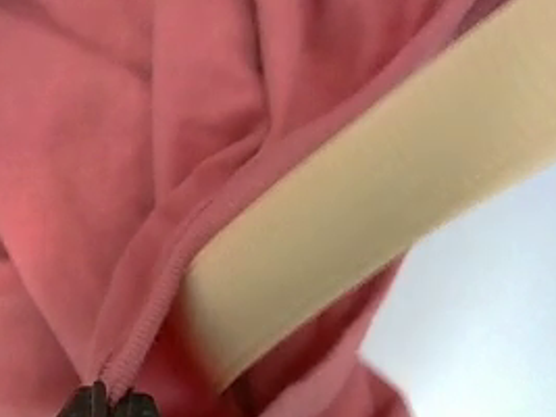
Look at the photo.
Q1. Please identify which of pixel (26, 88) and pixel (392, 222) is nearest the camera.
A1. pixel (392, 222)

Q2. Estimate how far from the lens pixel (411, 255) is. I need it in centimeters. Leave out the unit.
A2. 27.8

Q3. Say how far pixel (484, 65) is from pixel (121, 213). I need it in centimeters. Leave out the unit.
A3. 10.3

Q4. the depth at pixel (121, 213) (centimeters)? Leave out the unit.
A4. 20.9

Q5. What's the camera depth reading for pixel (23, 165) (centimeters)? Leave out the unit.
A5. 20.3

